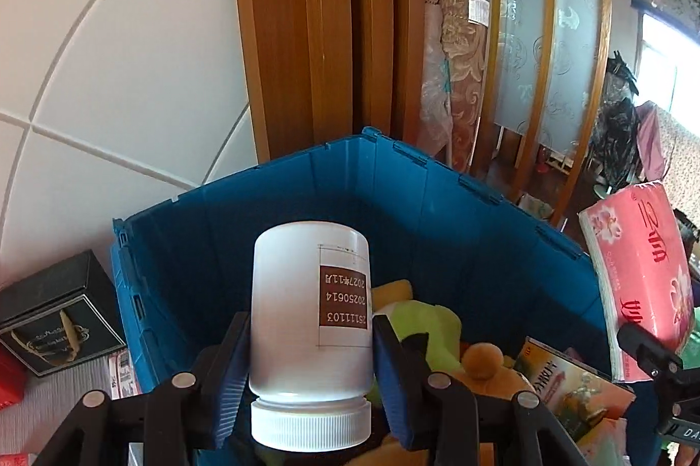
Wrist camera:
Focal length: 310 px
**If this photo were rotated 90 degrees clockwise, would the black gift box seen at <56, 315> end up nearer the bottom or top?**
top

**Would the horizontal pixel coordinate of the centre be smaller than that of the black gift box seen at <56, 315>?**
no

